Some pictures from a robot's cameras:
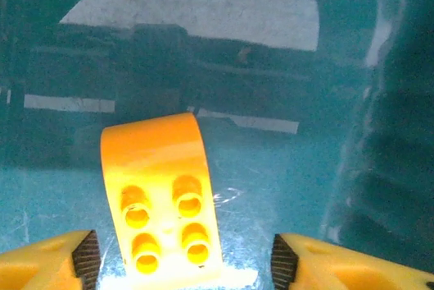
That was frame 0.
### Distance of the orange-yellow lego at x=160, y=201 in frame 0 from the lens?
9.7 centimetres

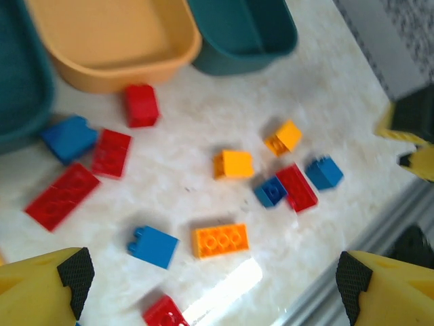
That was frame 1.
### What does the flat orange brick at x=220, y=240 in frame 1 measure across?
3.5 centimetres

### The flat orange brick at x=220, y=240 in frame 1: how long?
6.8 centimetres

